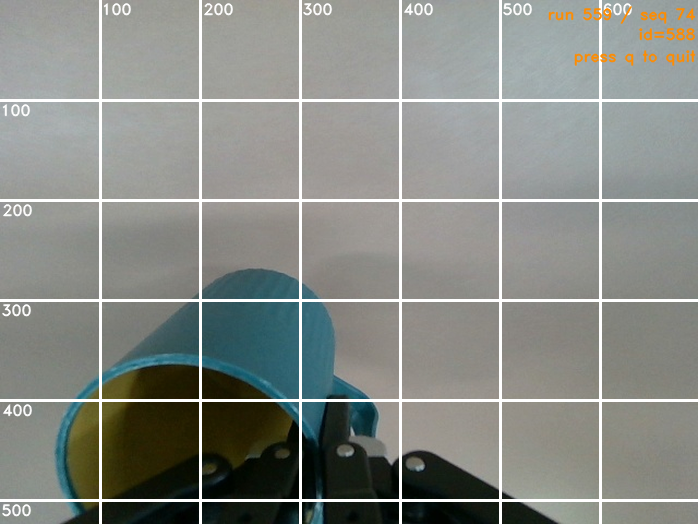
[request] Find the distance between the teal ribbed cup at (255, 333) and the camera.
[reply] Seen from the camera, the teal ribbed cup at (255, 333) lies at a depth of 0.139 m.
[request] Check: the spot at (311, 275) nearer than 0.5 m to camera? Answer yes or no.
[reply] Yes
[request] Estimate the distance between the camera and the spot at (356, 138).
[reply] The z-distance from the camera to the spot at (356, 138) is 0.263 m.
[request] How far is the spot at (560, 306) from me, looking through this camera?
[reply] From the look of it, the spot at (560, 306) is 0.290 m from the camera.
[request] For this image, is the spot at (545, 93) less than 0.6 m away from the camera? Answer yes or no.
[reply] Yes
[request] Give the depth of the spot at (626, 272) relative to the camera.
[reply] The range from the camera to the spot at (626, 272) is 0.283 m.
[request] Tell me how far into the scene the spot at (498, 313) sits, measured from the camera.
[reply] The camera's distance to the spot at (498, 313) comes out to 0.291 m.
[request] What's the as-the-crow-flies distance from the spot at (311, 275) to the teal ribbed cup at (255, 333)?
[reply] The 3D distance between the spot at (311, 275) and the teal ribbed cup at (255, 333) comes to 0.147 m.
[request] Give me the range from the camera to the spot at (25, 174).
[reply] The spot at (25, 174) lies at roughly 0.266 m from the camera.
